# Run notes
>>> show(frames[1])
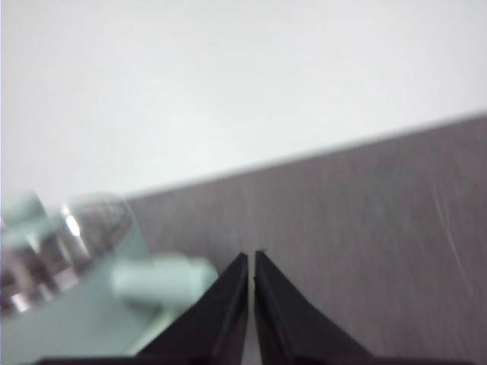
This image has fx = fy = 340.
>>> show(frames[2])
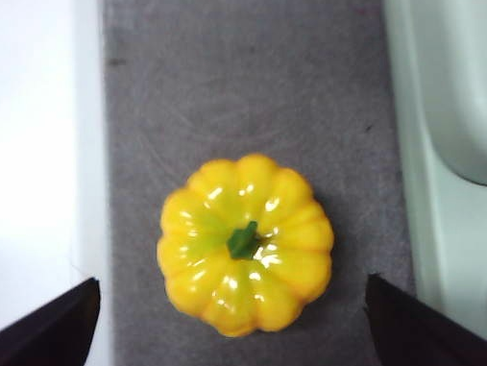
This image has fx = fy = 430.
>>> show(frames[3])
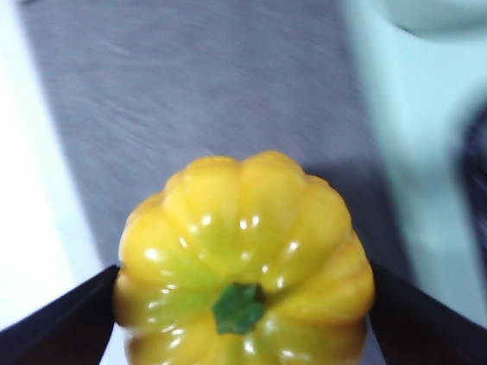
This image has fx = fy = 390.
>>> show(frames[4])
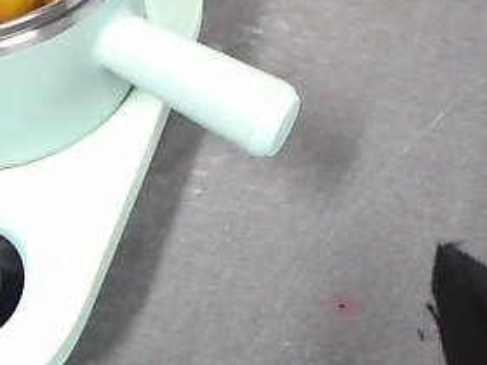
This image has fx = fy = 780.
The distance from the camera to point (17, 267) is 32.3 centimetres.
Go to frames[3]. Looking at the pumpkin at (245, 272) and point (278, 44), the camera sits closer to the pumpkin at (245, 272).
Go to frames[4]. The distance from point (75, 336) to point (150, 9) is 17.1 centimetres.
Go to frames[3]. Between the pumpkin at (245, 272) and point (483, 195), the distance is 10.6 centimetres.
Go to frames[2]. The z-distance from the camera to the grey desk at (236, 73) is 24.1 centimetres.
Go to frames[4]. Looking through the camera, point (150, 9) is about 39.9 centimetres away.
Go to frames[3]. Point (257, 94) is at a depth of 20.0 centimetres.
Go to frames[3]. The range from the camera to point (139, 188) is 20.2 centimetres.
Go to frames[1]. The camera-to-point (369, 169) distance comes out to 60.4 centimetres.
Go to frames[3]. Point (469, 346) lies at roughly 7.6 centimetres from the camera.
